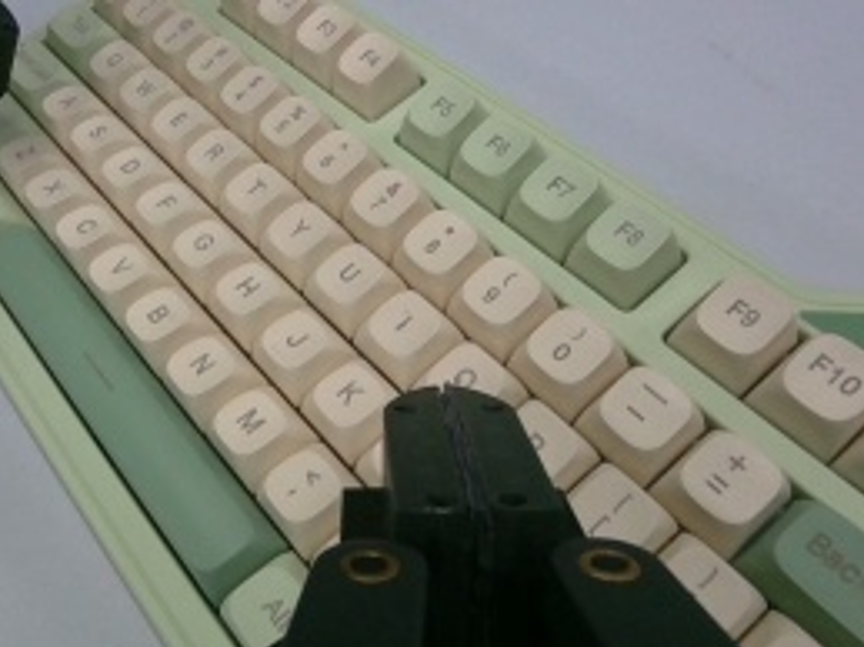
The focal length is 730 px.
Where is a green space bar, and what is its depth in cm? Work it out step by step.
Pixel: (201, 508)
Endpoints: (91, 426), (155, 378)
Size in pixels = √((155 − 91)² + (426 − 378)²) = 80 px
Physical size ≈ 1.7 cm
Depth = focal length × physical size ÷ size in pixels = 730 × 1.7 ÷ 80 = 15.5 cm
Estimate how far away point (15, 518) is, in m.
0.177
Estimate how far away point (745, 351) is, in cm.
13.4
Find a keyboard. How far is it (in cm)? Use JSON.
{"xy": [255, 228], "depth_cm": 17.7}
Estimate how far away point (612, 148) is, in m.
0.213
